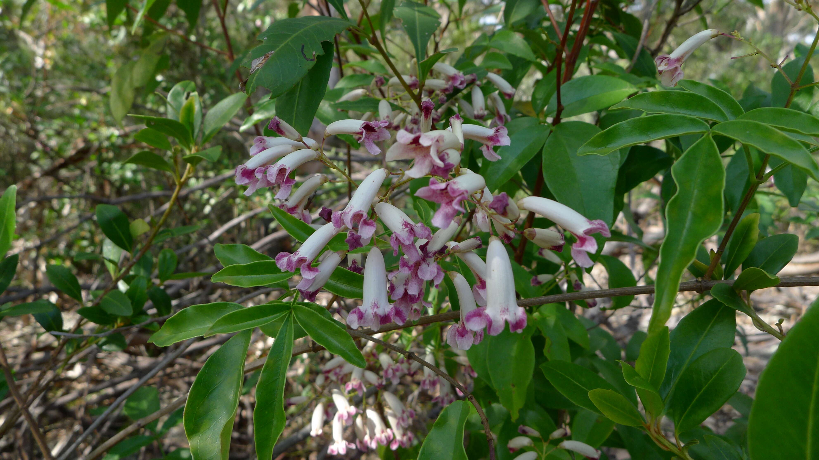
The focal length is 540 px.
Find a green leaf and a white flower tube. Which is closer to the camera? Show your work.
Green leaf: at (687, 218), depth ≈ 11.1 cm
White flower tube: at (498, 295), depth ≈ 13.7 cm
Comparison: 11.1 < 13.7
Answer: green leaf
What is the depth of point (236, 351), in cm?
13.9
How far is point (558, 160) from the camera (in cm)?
16.5
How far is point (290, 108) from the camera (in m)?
0.163
